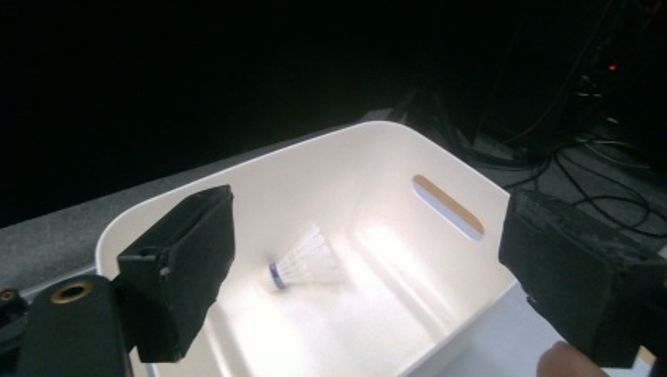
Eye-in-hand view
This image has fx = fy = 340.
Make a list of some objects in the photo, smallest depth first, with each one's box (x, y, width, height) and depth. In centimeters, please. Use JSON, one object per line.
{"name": "white plastic bin", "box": [96, 121, 418, 256], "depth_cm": 34.8}
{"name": "white shuttlecock", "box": [263, 226, 78, 66], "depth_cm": 37.1}

